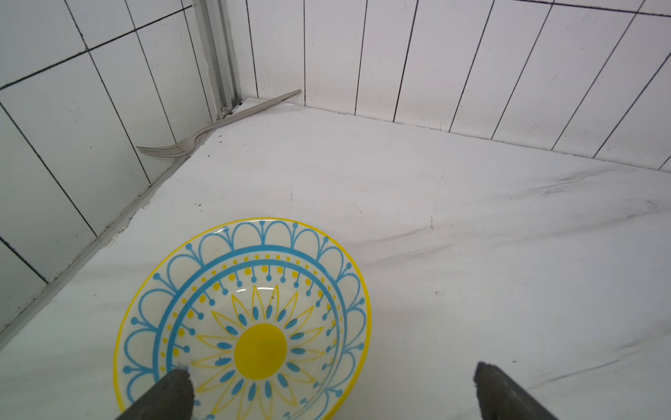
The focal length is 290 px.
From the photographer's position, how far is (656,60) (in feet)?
1.077

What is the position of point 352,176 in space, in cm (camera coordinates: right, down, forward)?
(1.8, -3.2, 30.7)

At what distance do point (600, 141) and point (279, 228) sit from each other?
41.7 centimetres

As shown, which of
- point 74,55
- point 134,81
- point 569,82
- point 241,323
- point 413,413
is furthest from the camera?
point 569,82

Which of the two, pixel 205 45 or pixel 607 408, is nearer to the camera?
pixel 607 408

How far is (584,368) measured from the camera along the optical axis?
0.196m

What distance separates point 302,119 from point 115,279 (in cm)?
26.9

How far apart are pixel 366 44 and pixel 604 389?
1.220 feet

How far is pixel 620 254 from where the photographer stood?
0.874 feet

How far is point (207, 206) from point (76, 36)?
0.188m

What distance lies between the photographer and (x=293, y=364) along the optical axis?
0.584 ft

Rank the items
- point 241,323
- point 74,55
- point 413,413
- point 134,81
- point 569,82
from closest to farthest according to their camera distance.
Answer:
1. point 413,413
2. point 241,323
3. point 74,55
4. point 134,81
5. point 569,82

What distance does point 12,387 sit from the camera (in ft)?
0.510

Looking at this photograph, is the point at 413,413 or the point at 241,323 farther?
the point at 241,323

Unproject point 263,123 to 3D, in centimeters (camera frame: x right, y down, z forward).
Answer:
(-9.3, -10.4, 37.3)

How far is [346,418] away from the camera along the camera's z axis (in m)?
0.163

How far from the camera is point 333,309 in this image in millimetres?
186

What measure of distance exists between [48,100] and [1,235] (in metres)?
0.112

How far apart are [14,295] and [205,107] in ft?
0.932

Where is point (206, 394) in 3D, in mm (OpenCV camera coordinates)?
(-73, 98, 162)

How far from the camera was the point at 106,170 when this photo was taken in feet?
0.974

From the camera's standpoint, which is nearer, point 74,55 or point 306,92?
point 74,55

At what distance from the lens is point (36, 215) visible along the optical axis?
244 mm
